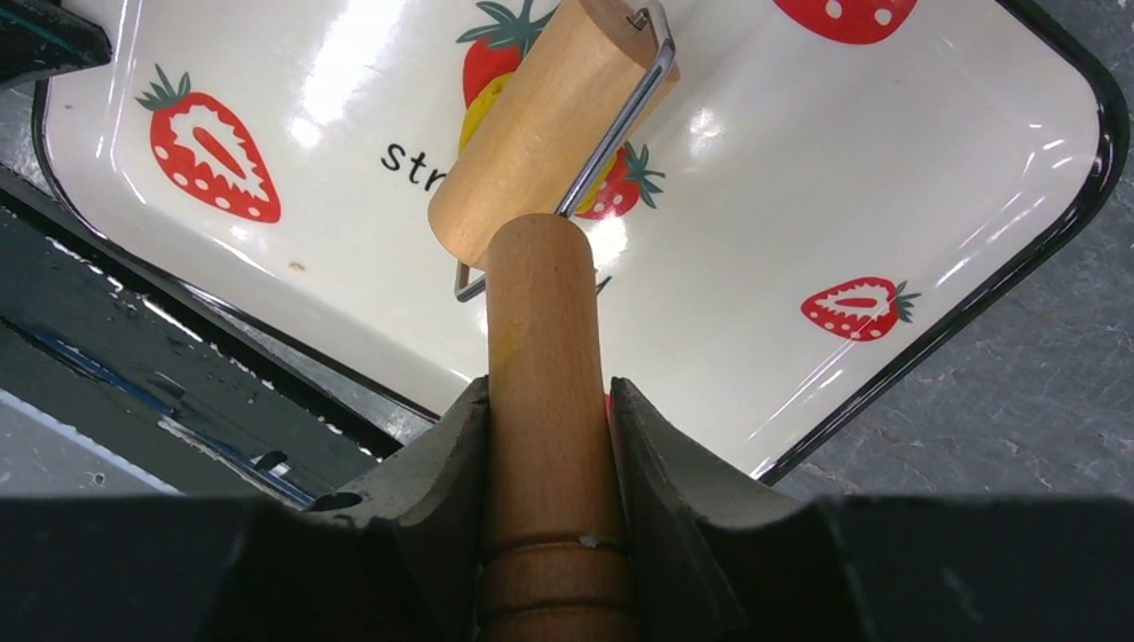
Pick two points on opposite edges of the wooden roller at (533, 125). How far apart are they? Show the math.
Actual size ≈ 3.3 cm
Opposite edges: (497, 101), (585, 160)
Size in the image = √((585 - 497)² + (160 - 101)²) = 106 px
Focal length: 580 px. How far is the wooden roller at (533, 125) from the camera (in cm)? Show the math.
Distance = focal length · actual size / size in the image = 580 · 3.3 / 106 = 18.1 cm
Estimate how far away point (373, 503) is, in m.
0.07
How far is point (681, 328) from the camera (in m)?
0.26
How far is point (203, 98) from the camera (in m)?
0.23
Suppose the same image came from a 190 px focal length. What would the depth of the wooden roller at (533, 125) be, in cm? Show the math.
Distance = focal length · actual size / size in the image = 190 · 3.3 / 106 = 5.9 cm
